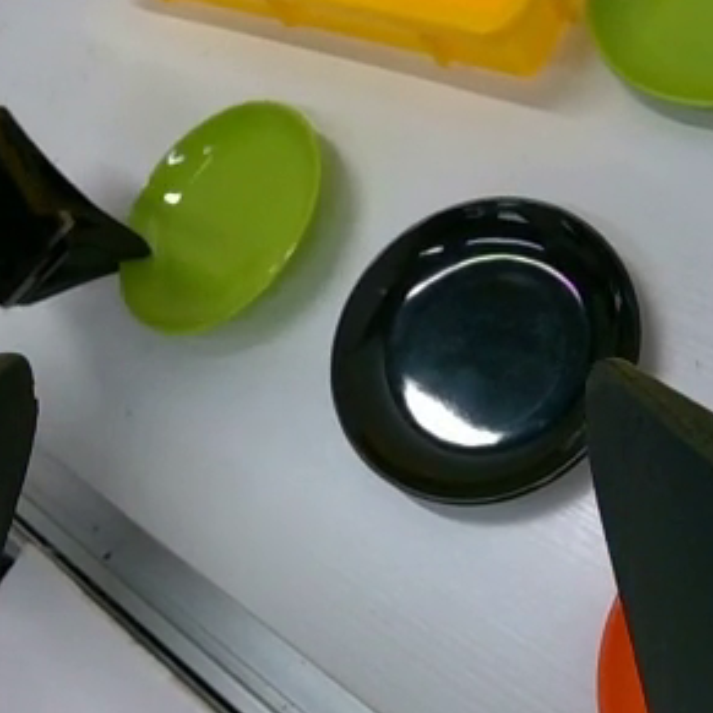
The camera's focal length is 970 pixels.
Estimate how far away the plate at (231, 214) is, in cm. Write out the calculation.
Physical size: about 14.8 cm
Edge pixels: (153, 327), (290, 109)
Apparent size = sqrt((290 - 153)^2 + (327 - 109)^2) = 257 px
Depth = focal length * physical size / apparent size = 970 * 14.8 / 257 = 55.9 cm
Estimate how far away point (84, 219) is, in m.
0.542
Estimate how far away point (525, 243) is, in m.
0.461
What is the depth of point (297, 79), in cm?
59.9
